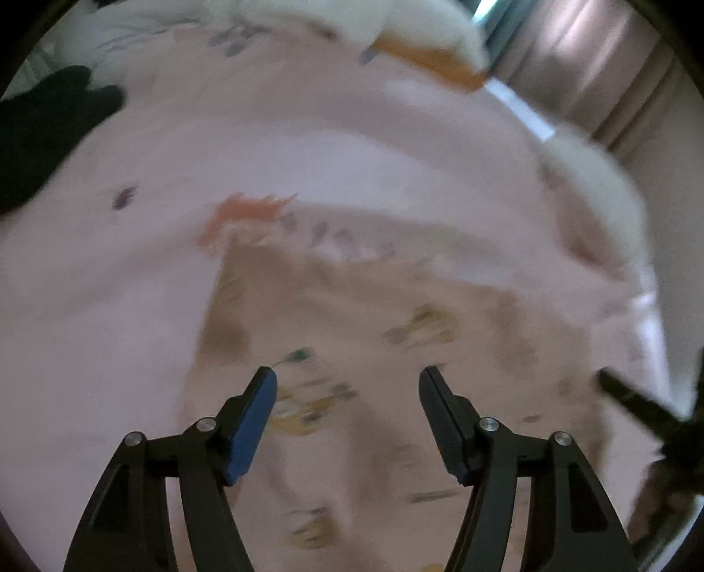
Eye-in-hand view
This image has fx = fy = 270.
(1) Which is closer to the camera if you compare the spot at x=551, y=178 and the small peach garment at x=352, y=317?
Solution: The small peach garment at x=352, y=317
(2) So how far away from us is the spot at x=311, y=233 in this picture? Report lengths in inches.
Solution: Around 7.2 inches
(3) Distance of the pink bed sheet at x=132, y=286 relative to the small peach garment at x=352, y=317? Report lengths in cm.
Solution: Around 14.4 centimeters
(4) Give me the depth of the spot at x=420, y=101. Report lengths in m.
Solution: Around 0.266 meters
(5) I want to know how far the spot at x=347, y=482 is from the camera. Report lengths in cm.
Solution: Around 11.7 centimeters
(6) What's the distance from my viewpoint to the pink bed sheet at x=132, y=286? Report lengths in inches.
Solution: Around 5.2 inches
